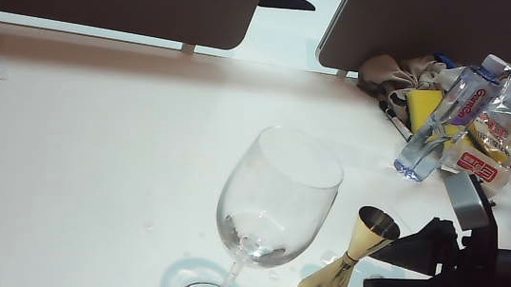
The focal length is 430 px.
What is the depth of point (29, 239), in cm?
39.6
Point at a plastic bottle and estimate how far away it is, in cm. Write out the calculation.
Position in the image: (477, 86)
Edge pixels: (437, 105), (467, 129)
Size in the image = √((467 - 437)² + (129 - 105)²) = 38 px
Physical size ≈ 6.1 cm
Distance = focal length · physical size / size in the image = 430 · 6.1 / 38 = 69.0 cm
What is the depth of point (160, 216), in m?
0.477
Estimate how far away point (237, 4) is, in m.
0.764
